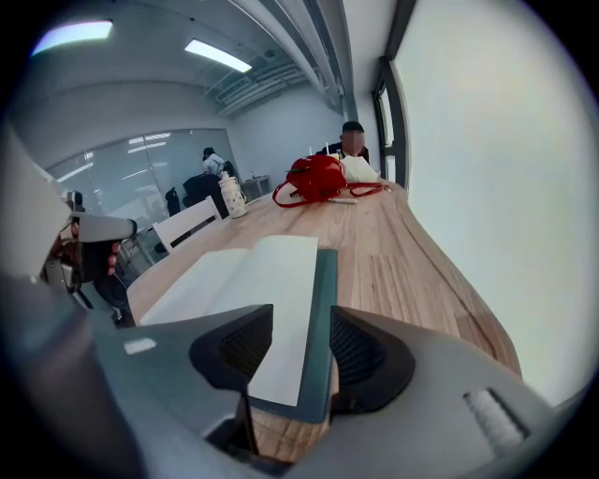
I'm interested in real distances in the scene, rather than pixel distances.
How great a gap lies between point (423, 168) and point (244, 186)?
3.712 m

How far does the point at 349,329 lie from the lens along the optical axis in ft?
0.227

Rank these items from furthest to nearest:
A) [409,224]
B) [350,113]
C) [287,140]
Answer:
1. [287,140]
2. [350,113]
3. [409,224]

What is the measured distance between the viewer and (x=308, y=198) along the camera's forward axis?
0.503m

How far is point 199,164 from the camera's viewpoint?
8.360 ft

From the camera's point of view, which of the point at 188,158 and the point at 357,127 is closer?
the point at 357,127

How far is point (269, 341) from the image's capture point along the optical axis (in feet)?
0.297

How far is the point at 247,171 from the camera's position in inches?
146.55

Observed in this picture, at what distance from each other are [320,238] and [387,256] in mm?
129

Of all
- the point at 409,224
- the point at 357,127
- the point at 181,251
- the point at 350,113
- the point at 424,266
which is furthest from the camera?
the point at 350,113

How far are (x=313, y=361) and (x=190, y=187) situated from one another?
9.859 feet

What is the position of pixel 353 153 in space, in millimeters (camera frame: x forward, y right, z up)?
(1082, 447, 713)

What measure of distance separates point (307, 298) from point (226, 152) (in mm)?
4335

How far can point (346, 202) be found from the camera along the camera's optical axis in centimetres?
42.5

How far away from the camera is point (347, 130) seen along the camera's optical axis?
972 mm

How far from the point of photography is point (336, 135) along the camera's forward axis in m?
2.616

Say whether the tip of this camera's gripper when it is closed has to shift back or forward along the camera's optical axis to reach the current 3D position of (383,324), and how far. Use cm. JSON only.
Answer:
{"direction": "back", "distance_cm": 4.6}

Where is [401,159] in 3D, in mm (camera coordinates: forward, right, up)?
(1023, 905, 692)

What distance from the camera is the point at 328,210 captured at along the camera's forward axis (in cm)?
40.7

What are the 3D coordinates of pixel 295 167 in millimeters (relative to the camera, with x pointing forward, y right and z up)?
(473, -22, 243)

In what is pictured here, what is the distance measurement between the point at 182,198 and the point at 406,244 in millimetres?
3356

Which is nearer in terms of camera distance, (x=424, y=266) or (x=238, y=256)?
(x=424, y=266)

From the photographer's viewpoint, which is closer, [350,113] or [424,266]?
[424,266]

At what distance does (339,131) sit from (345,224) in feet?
10.613

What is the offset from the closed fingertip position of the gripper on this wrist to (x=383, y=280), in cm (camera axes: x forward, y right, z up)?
(5.2, 10.9, -0.2)

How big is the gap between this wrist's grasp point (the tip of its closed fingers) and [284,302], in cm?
5.0

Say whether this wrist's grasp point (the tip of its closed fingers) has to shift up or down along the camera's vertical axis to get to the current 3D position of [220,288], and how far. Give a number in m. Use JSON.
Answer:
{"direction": "down", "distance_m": 0.027}
